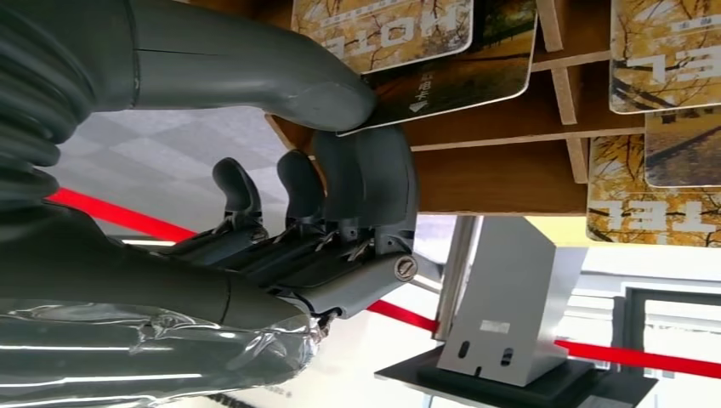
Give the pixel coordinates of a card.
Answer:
(442,52)

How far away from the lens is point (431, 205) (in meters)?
0.14

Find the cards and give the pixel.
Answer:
[387, 30]
